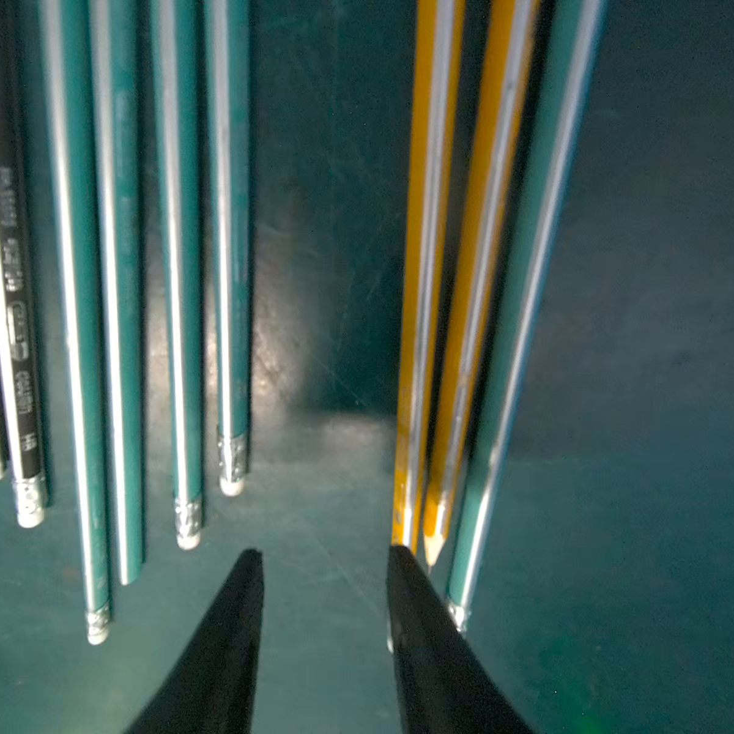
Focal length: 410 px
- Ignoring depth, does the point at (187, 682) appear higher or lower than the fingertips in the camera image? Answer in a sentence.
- The point at (187, 682) is lower in the camera image.
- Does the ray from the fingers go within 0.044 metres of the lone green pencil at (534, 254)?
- no
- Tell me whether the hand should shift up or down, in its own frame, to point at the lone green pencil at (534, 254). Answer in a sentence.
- Go up.
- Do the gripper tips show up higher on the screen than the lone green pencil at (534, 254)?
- No.
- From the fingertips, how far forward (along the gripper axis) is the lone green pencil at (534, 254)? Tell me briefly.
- Approximately 0.02 metres.
